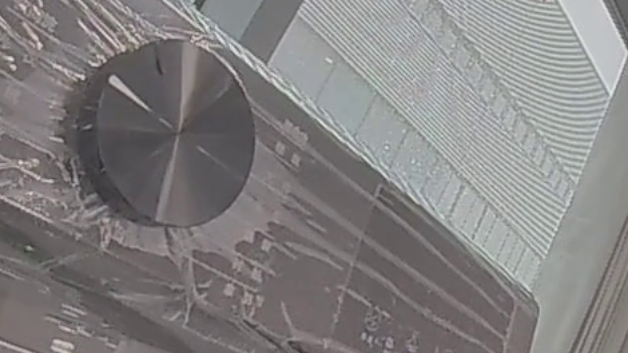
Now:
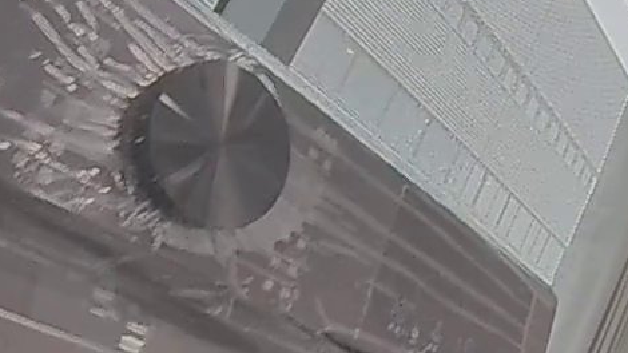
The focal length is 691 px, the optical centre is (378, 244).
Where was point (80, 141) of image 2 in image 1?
[20, 125]
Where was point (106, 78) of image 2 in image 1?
[50, 57]
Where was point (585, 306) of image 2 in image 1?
[562, 319]
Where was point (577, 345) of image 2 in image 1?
out of view
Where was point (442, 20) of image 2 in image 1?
[421, 26]
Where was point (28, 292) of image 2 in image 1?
out of view
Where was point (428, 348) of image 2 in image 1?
out of view
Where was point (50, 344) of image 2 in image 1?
out of view
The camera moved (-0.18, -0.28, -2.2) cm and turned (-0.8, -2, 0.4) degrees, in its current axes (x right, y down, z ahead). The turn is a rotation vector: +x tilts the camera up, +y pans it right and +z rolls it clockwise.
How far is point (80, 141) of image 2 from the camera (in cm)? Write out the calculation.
Same point in image 1: (20, 125)
Lens distortion: too large to triangulate
Depth by eye ~ 20.7 cm
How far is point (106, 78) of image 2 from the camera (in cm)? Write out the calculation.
Same point in image 1: (50, 57)
Lens distortion: too large to triangulate
Depth by eye ~ 21.2 cm
